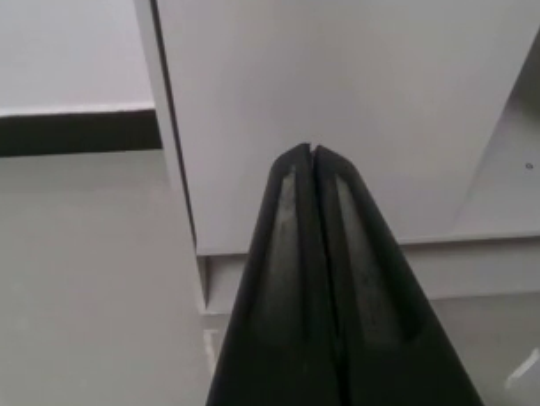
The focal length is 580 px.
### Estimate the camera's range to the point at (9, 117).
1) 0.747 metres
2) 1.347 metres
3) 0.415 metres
1)

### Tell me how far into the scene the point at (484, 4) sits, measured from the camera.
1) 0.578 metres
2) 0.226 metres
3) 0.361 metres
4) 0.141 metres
3)

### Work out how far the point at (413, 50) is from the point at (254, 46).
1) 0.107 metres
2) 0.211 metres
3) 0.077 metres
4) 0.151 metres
1)

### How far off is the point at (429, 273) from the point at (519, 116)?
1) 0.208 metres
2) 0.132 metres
1)

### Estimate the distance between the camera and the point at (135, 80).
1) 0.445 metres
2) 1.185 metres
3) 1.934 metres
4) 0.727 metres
4)

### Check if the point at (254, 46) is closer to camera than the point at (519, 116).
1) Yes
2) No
1)

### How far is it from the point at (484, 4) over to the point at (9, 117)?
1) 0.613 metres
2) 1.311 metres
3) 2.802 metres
1)

